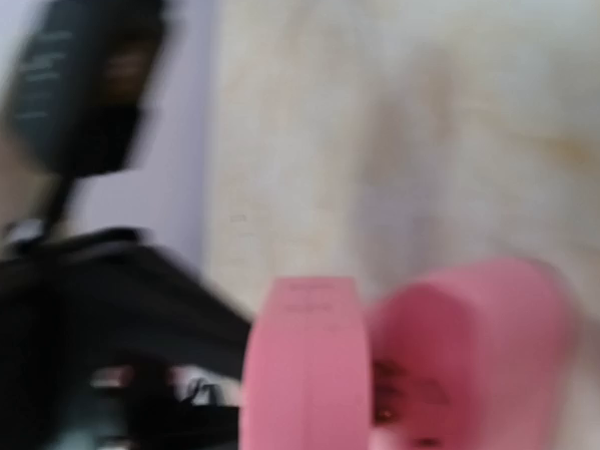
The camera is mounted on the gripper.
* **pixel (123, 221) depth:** 55.4 centimetres
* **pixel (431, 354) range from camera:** 10.8 centimetres
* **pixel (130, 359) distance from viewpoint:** 12.6 centimetres
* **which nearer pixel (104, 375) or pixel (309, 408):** pixel (309, 408)
